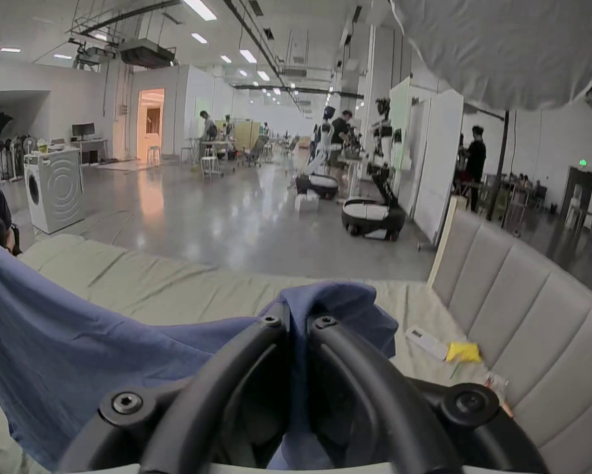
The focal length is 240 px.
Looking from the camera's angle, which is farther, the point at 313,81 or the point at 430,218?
the point at 313,81

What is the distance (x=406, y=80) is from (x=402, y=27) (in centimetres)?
296.7

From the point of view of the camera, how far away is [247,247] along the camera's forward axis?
221.6cm

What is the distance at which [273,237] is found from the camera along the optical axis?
2486mm

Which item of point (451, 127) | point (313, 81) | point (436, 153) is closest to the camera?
point (451, 127)

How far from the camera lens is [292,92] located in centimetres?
601.0

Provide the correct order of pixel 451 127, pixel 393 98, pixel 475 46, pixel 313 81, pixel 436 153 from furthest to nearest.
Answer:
pixel 313 81, pixel 393 98, pixel 436 153, pixel 451 127, pixel 475 46

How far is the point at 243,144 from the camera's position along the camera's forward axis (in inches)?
243.43

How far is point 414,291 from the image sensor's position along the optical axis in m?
0.886

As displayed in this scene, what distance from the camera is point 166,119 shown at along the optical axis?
5787 millimetres

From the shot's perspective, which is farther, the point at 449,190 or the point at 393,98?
the point at 393,98

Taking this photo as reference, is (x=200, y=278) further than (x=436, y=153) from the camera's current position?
No

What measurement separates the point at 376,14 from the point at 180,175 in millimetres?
5154

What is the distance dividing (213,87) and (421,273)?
7.625m

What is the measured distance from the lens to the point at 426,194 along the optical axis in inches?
107.80

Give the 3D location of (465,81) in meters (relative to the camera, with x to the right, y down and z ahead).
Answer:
(0.666, -0.580, 0.630)

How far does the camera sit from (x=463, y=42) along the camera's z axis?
19.71 inches

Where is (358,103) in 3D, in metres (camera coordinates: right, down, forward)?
(1.822, -3.820, 5.970)

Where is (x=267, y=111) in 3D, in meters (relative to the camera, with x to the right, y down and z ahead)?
(-0.873, -3.706, 6.408)

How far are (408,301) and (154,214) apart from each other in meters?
2.932

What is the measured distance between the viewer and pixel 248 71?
20.091 ft

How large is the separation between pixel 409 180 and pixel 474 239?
3036 millimetres

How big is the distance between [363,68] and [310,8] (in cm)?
235.1
